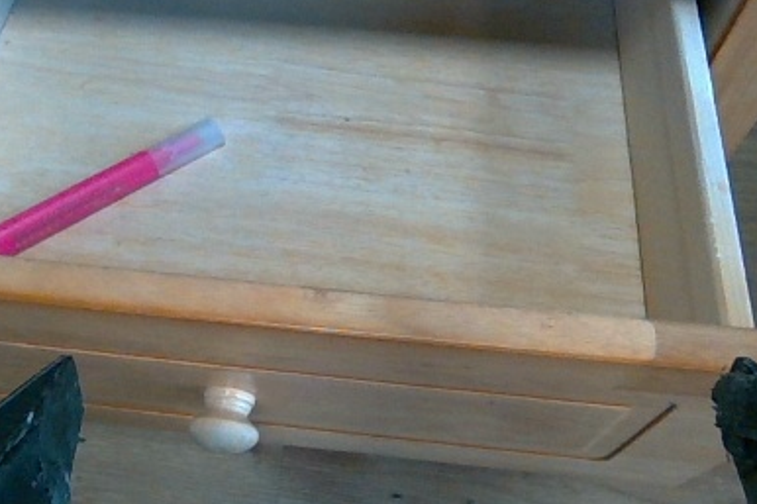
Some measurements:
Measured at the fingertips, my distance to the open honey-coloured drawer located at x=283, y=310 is 11.6 centimeters.
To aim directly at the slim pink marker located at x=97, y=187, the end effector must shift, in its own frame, down.
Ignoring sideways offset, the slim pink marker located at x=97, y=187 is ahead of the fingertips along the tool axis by 23.3 centimeters.
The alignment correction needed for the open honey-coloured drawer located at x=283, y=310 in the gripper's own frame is 1.9 centimeters left and 6.4 centimeters down.
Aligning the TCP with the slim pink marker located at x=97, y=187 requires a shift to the left.
